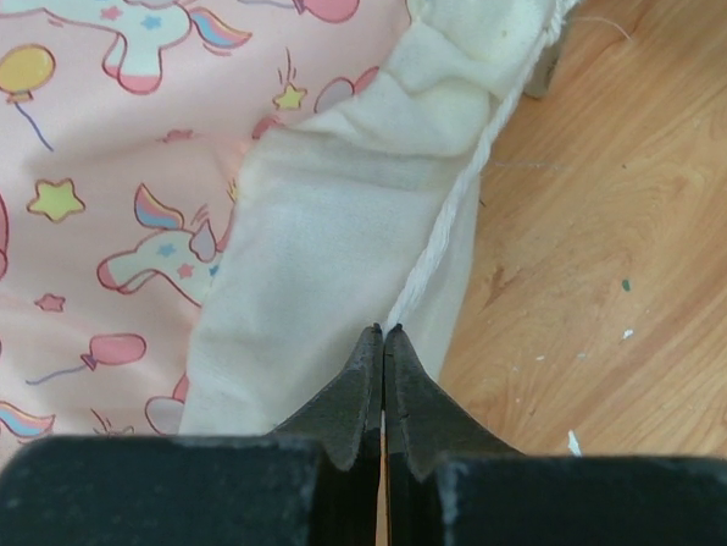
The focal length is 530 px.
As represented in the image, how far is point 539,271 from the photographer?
0.914 ft

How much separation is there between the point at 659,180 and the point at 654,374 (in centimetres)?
10.3

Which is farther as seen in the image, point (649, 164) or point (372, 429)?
point (649, 164)

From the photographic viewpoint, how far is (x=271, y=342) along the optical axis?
0.169m

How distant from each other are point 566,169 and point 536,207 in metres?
0.027

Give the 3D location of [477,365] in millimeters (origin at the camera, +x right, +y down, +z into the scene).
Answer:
(61, 49, 277)

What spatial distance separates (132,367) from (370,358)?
0.114 meters

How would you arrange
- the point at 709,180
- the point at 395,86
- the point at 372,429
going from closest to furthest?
the point at 372,429 → the point at 395,86 → the point at 709,180

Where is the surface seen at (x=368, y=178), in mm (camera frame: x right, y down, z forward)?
(2, -30, 168)

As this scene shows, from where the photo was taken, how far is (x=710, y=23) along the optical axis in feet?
0.926

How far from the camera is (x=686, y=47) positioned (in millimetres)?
283

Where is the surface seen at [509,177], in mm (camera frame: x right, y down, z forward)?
(81, -53, 289)

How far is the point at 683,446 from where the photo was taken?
0.828ft

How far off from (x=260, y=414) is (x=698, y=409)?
0.219 meters

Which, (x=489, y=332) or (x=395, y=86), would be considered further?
(x=489, y=332)

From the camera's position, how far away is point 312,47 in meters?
0.146

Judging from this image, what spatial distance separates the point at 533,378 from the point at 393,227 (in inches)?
5.84

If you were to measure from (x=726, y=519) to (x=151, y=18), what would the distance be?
151 millimetres

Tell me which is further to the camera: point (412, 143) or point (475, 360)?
point (475, 360)

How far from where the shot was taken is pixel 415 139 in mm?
166

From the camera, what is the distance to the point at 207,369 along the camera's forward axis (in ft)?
0.569

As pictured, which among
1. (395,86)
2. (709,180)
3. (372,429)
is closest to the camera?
(372,429)

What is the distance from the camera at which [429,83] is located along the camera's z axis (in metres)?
0.164
